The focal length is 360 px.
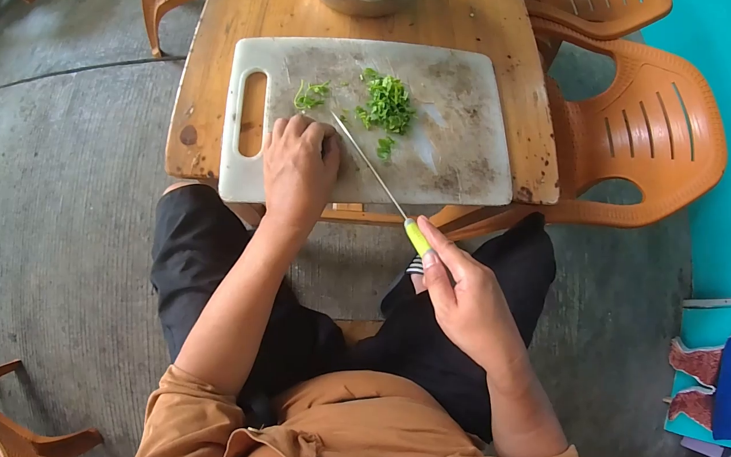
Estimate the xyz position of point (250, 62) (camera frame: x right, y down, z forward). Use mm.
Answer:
(-161, -233, 440)

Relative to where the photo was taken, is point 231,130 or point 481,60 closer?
point 231,130

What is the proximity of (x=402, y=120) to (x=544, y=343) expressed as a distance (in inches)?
39.88

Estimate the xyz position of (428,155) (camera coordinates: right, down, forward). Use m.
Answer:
(0.084, -0.096, 0.460)

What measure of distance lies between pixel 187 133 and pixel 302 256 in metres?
0.62

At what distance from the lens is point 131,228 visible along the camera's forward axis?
921 millimetres

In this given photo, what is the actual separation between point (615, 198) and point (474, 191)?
1.14 m

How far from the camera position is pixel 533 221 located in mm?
511

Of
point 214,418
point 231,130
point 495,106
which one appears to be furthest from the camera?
point 495,106

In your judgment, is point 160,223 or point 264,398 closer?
point 264,398

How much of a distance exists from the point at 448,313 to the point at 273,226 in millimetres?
200

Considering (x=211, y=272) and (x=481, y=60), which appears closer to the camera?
(x=211, y=272)

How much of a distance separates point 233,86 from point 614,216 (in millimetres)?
804

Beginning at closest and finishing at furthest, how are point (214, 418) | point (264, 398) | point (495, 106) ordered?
point (214, 418) → point (264, 398) → point (495, 106)

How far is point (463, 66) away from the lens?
1.606 feet

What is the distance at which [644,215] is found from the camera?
2.148 feet

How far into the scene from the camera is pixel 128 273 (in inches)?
35.55

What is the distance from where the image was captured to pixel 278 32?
46.4cm

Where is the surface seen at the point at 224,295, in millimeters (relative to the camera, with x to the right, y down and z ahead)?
(-152, 73, 357)

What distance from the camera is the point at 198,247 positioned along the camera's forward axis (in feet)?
1.39

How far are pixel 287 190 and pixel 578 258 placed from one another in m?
1.15

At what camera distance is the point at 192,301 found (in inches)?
15.94

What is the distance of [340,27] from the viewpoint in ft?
1.58
